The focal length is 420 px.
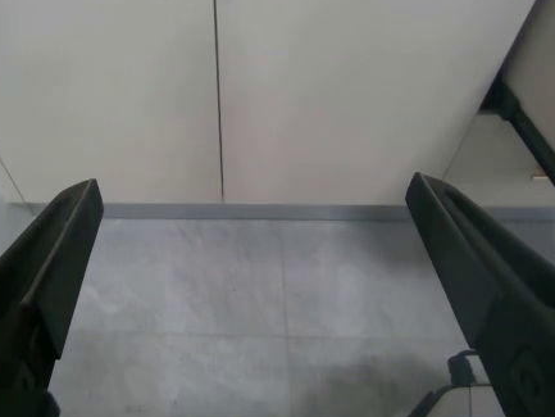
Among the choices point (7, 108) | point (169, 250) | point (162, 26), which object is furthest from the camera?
point (169, 250)

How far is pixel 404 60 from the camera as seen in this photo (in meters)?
0.669

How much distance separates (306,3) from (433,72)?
23.8 cm

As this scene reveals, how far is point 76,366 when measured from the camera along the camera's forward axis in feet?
2.566

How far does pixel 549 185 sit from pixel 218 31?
724 millimetres

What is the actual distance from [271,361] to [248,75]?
1.753 feet

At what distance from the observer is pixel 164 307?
880 millimetres

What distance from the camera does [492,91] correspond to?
28.66 inches

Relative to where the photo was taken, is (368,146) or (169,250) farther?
(169,250)

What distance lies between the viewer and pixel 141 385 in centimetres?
77.4

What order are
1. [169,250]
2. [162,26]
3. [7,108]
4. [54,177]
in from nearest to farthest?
[162,26], [7,108], [54,177], [169,250]

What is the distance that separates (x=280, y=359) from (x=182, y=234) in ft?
1.257

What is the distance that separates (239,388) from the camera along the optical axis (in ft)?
2.584

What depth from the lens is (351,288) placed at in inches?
36.87

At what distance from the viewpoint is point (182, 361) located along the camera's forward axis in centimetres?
80.9

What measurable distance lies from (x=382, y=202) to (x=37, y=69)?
0.707 m

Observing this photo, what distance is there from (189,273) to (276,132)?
0.389 meters

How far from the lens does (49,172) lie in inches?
31.76

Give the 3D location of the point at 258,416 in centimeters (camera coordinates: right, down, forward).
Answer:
(-3.5, 37.2, 75.0)

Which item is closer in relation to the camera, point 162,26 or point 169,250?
point 162,26

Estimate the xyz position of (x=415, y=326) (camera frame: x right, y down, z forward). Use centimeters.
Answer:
(27.8, 23.9, 88.9)

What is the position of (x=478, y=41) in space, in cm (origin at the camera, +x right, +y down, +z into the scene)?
(29.4, -24.6, 65.5)

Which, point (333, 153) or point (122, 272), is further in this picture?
point (122, 272)
